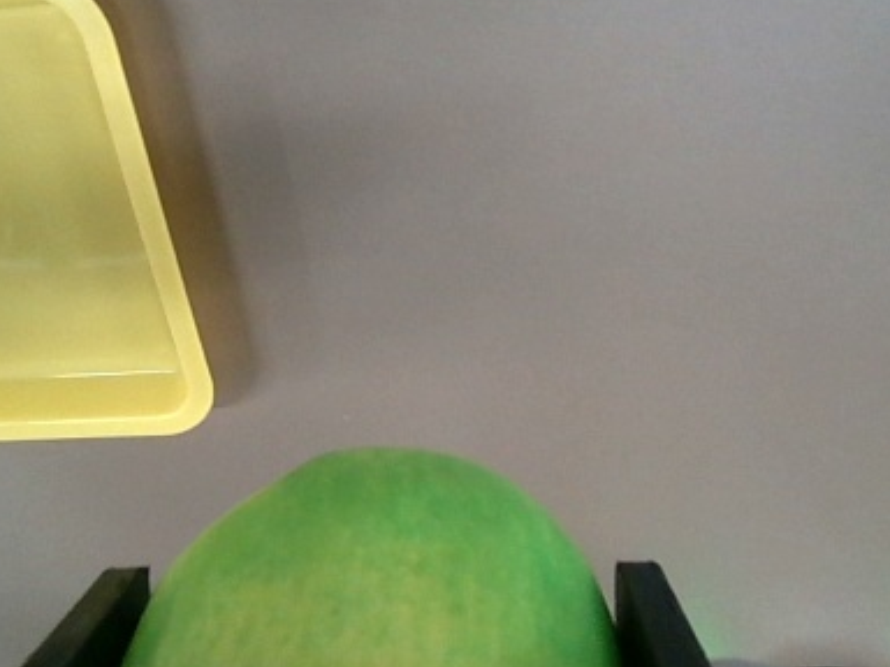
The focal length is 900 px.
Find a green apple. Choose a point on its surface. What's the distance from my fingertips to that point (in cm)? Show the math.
Where the fingertips would meet: pixel (382, 589), depth ≈ 16.4 cm
Green apple: pixel (381, 640), depth ≈ 10.3 cm
Forward = object depth - fingertip depth = 10.3 - 16.4 = -6.1 cm
Right of the fingertips ≈ 0.4 cm
Down from the fingertips ≈ -1.6 cm
Total distance = sqrt(forward^2 + right^2 + down^2) = sqrt((-6.1)^2 + 0.4^2 + (-1.6)^2) = 6.3 cm
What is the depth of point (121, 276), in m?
0.486
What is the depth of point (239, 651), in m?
0.103
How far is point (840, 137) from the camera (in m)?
0.424
